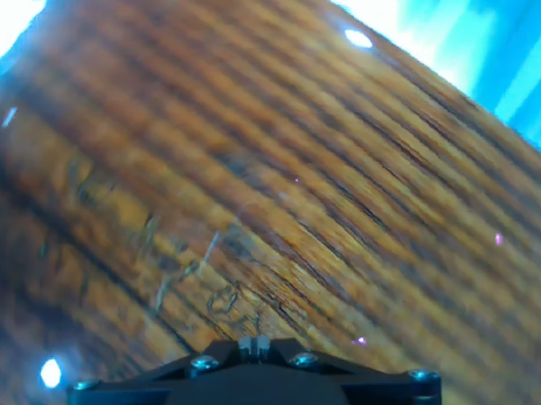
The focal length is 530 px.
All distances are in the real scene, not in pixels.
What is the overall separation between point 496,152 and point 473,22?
101 millimetres

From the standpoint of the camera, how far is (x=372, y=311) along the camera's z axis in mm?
416

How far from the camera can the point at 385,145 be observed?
41.1 cm

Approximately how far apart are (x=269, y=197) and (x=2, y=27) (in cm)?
24.4

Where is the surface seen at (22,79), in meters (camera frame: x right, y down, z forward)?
(-0.192, -0.095, 0.408)

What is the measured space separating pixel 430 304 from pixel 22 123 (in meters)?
0.348

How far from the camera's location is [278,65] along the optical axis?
0.408 m

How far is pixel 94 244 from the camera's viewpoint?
0.414 metres

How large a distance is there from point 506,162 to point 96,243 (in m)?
0.325

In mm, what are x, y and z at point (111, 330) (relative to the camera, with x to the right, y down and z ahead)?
(-126, 102, 417)

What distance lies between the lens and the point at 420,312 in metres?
0.415

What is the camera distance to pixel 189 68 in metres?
0.408

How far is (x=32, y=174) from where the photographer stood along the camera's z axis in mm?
412

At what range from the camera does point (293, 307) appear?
1.366 ft

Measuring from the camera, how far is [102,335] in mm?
418

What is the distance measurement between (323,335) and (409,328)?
6.8 centimetres

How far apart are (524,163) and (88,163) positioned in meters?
0.338

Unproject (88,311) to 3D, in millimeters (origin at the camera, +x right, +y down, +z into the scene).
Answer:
(-144, 86, 417)
